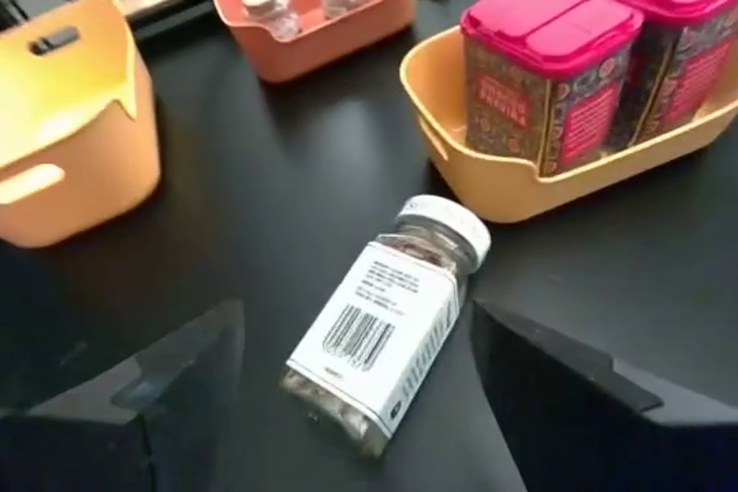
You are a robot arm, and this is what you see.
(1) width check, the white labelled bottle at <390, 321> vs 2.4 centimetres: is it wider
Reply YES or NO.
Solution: YES
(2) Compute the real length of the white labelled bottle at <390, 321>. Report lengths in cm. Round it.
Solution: ~10 centimetres
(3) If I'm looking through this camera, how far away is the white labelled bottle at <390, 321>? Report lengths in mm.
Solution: ~173 millimetres
